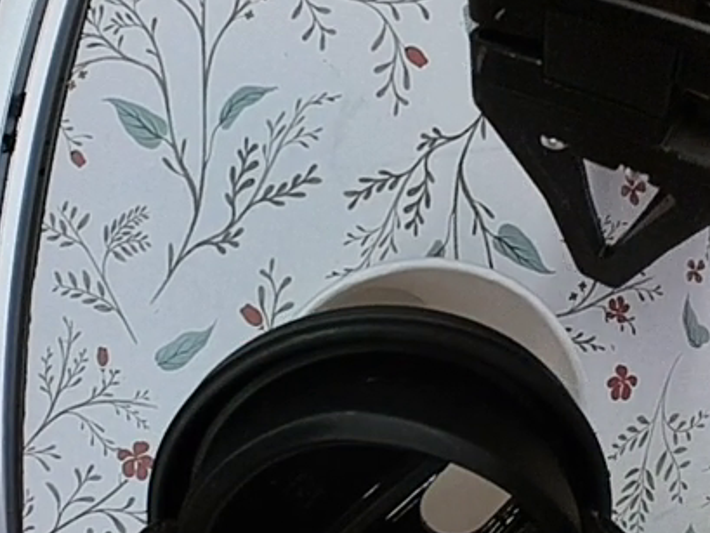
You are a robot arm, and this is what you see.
Compute the depth of the spot at pixel (x=118, y=400) in camera coordinates. Tell me briefly. Answer: I'd say 24.3 centimeters.
The spot at pixel (x=702, y=509) or the spot at pixel (x=304, y=469): which one is nearer the camera? Tell me briefly. Answer: That's the spot at pixel (x=304, y=469).
what is distance of the spot at pixel (x=111, y=441) to the camera
Tell me briefly. Answer: It's 24.3 centimeters away.
